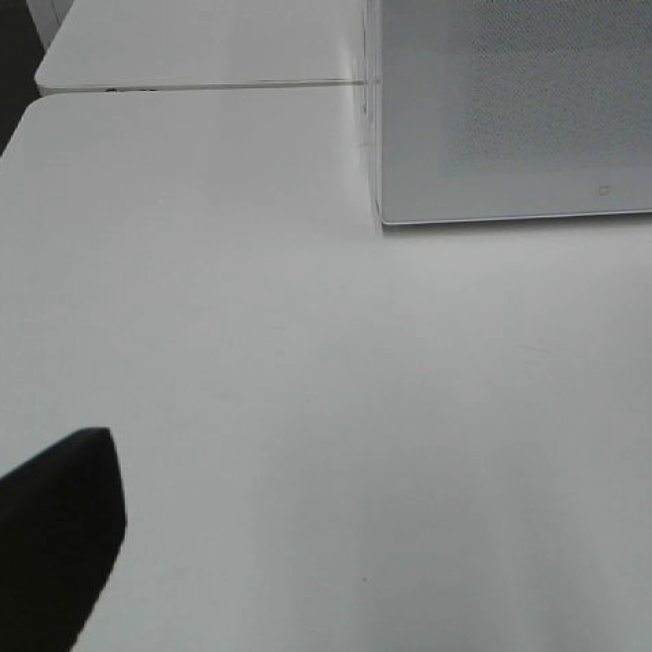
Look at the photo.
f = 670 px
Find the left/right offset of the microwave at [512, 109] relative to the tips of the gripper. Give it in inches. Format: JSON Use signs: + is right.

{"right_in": 3.4}

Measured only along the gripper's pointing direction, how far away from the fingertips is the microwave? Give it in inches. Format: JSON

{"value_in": 14.3}

